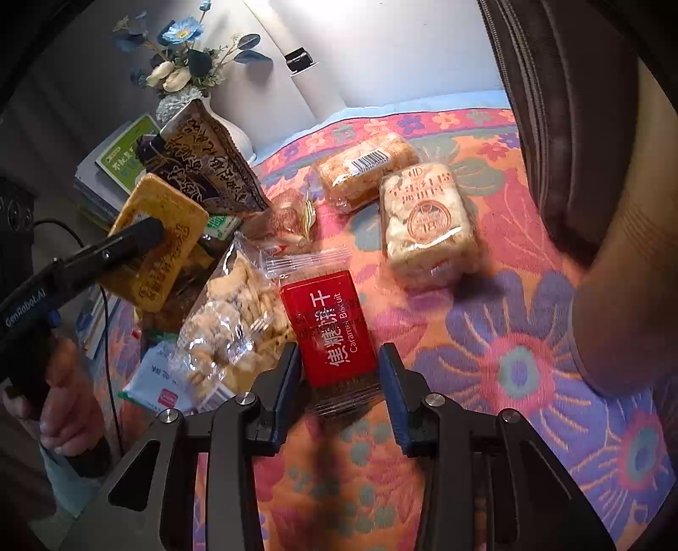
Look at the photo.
[request] For the log: distance between the tan boxed snack at (351, 175) and the small red packet at (323, 308)? I need it in millimeters. Return JSON.
[reply] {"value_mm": 109}
[request] I want to know how far the tan boxed snack at (351, 175) is from the camera. I need it in millimeters. Return JSON.
[reply] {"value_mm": 180}
[request] Give me the range from the camera to the small red packet at (323, 308). I need it in millimeters. Return JSON.
[reply] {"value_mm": 122}
